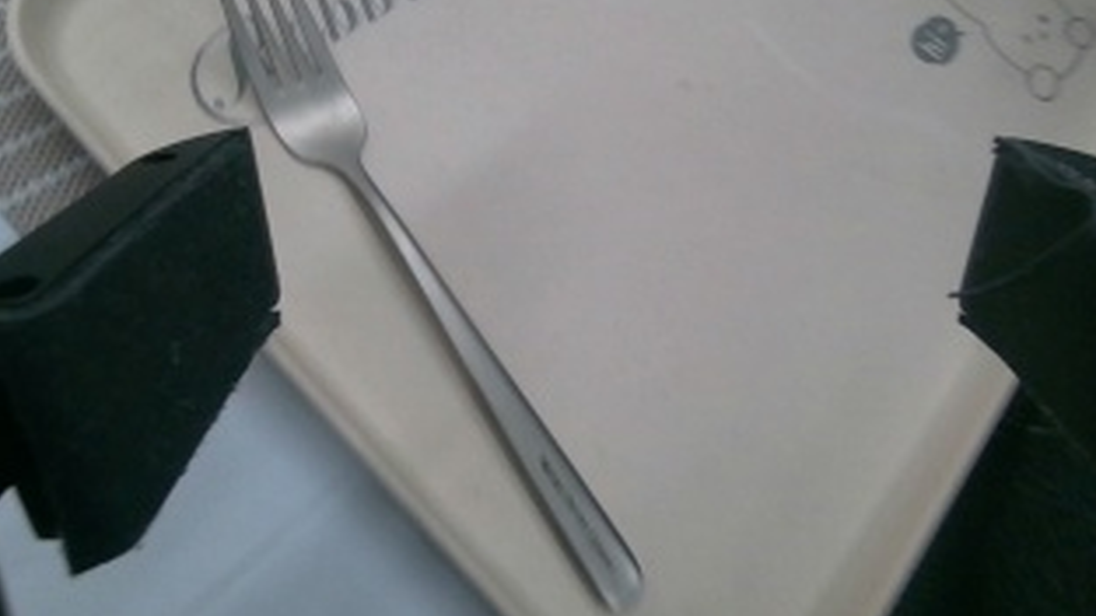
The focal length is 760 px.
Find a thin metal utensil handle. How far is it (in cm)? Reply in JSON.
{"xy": [607, 561], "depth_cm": 17.9}
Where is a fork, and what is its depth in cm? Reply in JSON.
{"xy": [285, 57], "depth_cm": 21.4}
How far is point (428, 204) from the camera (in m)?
0.207
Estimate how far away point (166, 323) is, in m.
0.074
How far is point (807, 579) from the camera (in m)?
0.191
